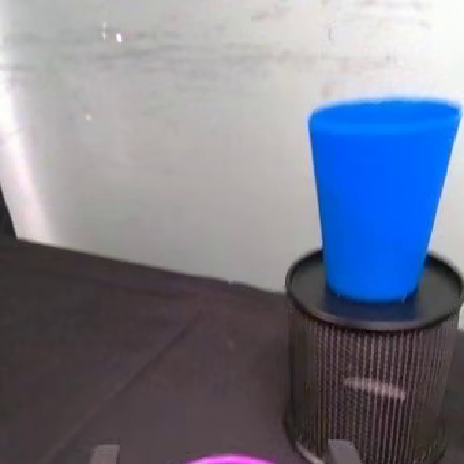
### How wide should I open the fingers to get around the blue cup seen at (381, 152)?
roughly 5.0 centimeters

